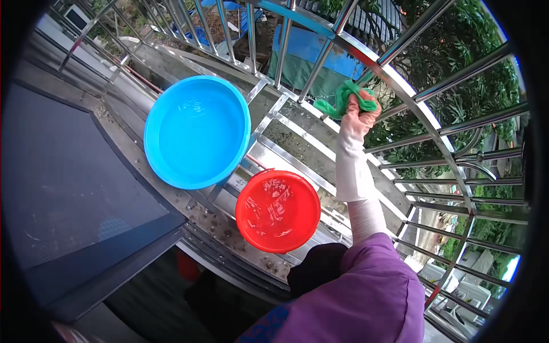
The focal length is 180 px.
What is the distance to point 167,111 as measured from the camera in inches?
18.20

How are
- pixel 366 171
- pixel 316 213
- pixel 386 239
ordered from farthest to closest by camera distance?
pixel 316 213
pixel 366 171
pixel 386 239

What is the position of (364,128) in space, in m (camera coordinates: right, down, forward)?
(0.188, -0.067, 0.296)

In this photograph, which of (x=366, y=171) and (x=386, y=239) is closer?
(x=386, y=239)

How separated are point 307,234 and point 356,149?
0.754 feet

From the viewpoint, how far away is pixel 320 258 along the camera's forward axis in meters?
0.306

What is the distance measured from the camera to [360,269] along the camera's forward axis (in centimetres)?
18.4

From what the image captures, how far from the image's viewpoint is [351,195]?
312 mm

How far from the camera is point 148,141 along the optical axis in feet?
1.459

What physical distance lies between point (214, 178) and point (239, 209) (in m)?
0.121

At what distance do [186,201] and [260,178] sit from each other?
12.30 inches

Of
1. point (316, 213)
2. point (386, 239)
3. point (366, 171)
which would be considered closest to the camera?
point (386, 239)

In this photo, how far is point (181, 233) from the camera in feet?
1.659

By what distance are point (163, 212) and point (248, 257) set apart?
0.318 meters

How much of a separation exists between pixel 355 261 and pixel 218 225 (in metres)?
0.450

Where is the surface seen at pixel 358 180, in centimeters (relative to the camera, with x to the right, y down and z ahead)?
(17.4, 3.2, 30.1)

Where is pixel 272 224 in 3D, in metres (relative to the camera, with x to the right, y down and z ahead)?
(0.016, 0.169, 0.472)

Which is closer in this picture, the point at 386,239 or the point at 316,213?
the point at 386,239

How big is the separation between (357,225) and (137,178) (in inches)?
25.85

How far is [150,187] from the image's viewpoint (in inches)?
20.06

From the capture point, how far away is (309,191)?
0.418 m

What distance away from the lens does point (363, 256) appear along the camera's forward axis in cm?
21.1
